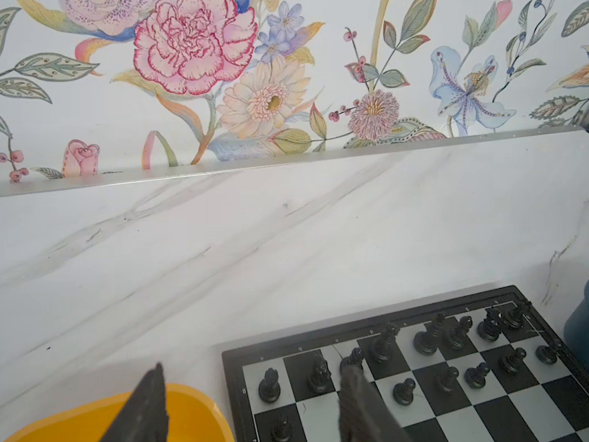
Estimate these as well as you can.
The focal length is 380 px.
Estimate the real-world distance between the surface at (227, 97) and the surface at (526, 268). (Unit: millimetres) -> approx. 424 millimetres
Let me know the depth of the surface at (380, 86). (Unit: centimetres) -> approx. 59.8 centimetres
